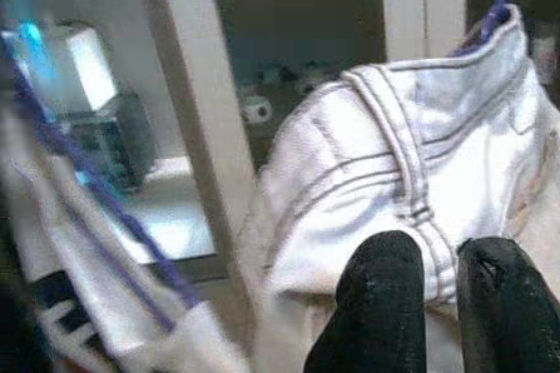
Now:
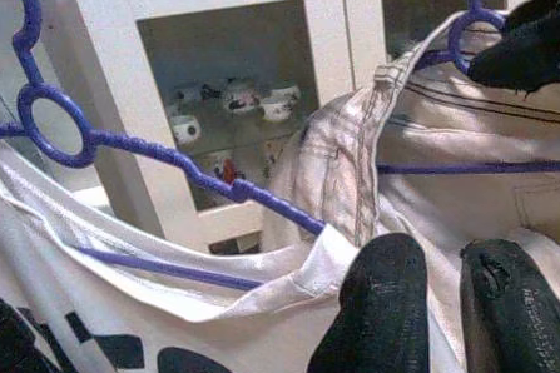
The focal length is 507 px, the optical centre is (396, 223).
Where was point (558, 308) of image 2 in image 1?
on the gripper
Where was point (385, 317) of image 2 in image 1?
on the gripper
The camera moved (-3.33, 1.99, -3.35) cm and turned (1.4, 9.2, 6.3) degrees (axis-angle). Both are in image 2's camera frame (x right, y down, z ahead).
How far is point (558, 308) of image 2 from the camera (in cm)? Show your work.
In image 1: it moves with the camera, so can't triangulate
Depth by eye ~ 7.3 cm
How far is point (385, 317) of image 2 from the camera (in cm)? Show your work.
In image 1: it moves with the camera, so can't triangulate
Depth by eye ~ 7.0 cm
